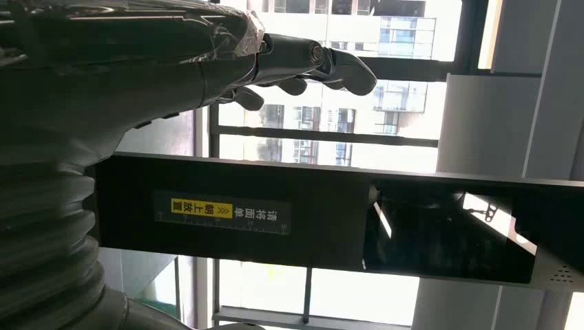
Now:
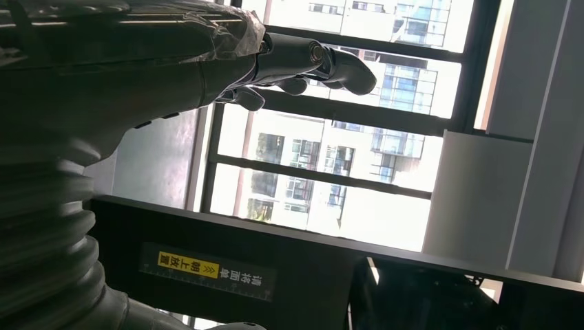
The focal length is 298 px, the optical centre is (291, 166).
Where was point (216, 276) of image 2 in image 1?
[231, 216]
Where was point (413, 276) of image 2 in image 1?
[431, 193]
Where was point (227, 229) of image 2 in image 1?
[236, 168]
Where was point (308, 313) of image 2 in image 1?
[327, 241]
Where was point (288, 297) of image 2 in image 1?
[305, 228]
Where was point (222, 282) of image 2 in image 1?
[237, 222]
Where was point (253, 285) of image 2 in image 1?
[268, 221]
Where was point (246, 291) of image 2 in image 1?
[263, 227]
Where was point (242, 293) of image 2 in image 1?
[259, 230]
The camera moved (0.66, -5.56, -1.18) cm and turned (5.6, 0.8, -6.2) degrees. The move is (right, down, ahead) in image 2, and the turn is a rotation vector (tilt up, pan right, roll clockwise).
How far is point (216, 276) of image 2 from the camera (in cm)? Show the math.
Match in image 1: (231, 216)
Lens distortion: small
With the camera's turn undone = (231, 216) rotated by (-5.6, -0.8, 6.2) degrees = (219, 239)
Shift in y = 239 - 276 = -37 px
Pixels from centre = 239 - 166 = 73 px
Depth = (focal length * move down - pixels from centre * move ahead) / shift = (298 * (-5.56) - 73 * (-1.18)) / (-37) = (-1656.88 - (-86.14)) / (-37) = -1570.74 / (-37) = 42.5 cm
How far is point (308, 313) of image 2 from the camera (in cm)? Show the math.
Match in image 1: (327, 241)
Lens distortion: small
With the camera's turn undone = (327, 241) rotated by (-5.6, -0.8, 6.2) degrees = (314, 276)
Shift in y = 276 - 313 = -37 px
Pixels from centre = 276 - 166 = 110 px
Depth = (focal length * move down - pixels from centre * move ahead) / shift = (298 * (-5.56) - 110 * (-1.18)) / (-37) = (-1656.88 - (-129.8)) / (-37) = -1527.08 / (-37) = 41.3 cm
